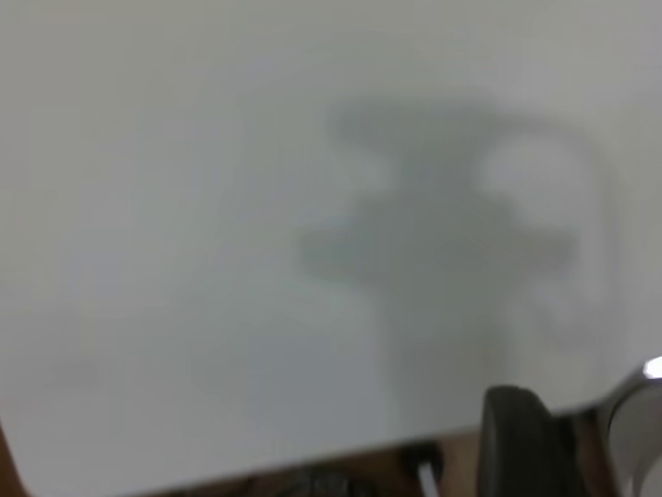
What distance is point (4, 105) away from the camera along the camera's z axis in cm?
55.5

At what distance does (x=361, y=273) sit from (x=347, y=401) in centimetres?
9.0

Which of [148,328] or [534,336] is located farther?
[148,328]

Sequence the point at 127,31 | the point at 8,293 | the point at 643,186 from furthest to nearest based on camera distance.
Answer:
1. the point at 8,293
2. the point at 127,31
3. the point at 643,186

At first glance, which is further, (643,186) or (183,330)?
(183,330)

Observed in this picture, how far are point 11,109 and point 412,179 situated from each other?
280 millimetres

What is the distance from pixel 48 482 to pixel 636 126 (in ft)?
1.568

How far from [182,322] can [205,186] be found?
97 mm

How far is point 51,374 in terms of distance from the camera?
0.580 metres

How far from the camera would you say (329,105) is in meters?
0.513

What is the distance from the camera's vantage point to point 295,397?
54.7 cm

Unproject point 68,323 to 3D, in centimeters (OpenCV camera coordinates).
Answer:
(-18.7, 5.4, 57.1)

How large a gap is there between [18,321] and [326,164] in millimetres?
254

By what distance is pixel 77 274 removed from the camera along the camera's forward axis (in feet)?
1.851

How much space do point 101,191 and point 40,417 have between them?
17.6 cm

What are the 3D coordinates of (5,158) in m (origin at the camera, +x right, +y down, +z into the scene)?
(-0.226, -0.062, 0.561)

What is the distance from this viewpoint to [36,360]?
58.1 centimetres

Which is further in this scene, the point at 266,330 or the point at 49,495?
the point at 49,495

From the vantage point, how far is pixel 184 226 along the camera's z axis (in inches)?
21.40

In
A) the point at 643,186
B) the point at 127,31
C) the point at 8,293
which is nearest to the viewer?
the point at 643,186

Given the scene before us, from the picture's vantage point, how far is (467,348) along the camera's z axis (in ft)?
1.702

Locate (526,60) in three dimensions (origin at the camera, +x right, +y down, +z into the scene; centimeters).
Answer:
(11.9, -11.4, 48.6)

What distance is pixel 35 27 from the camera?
542 millimetres
